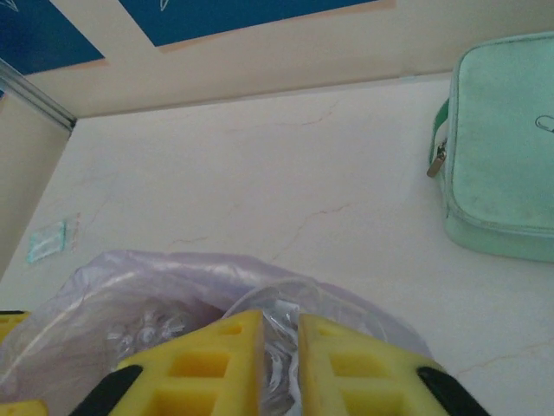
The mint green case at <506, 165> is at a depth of 35.5 centimetres.
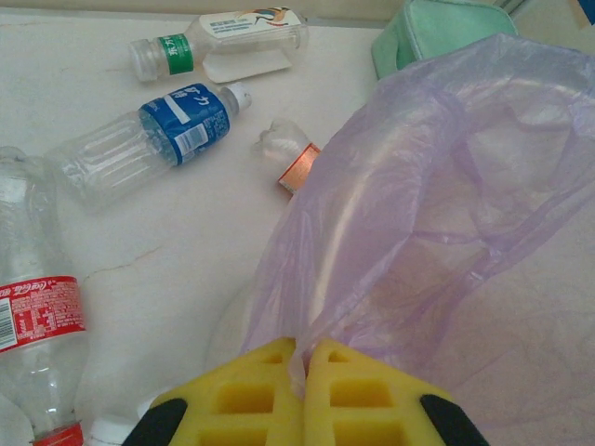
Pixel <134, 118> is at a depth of 37.1 centimetres.
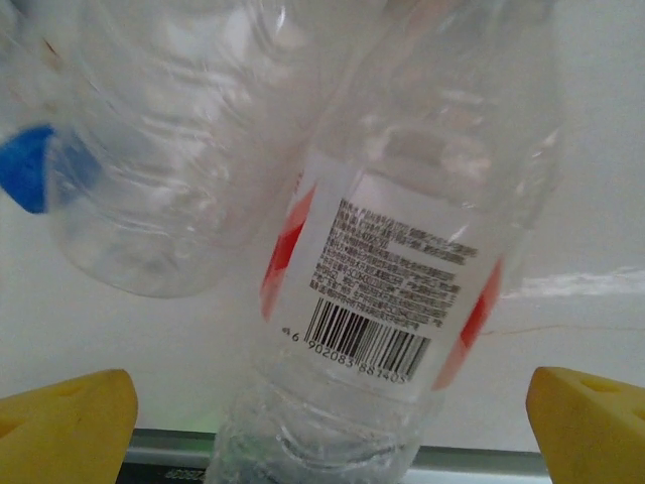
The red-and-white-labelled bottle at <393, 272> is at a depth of 8.7 centimetres.
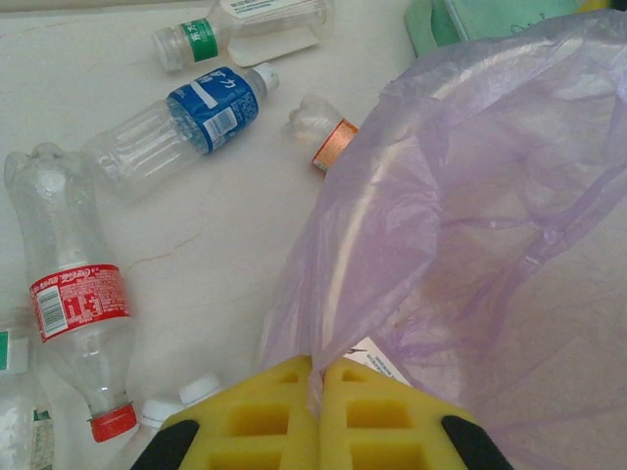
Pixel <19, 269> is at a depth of 33.2 centimetres.
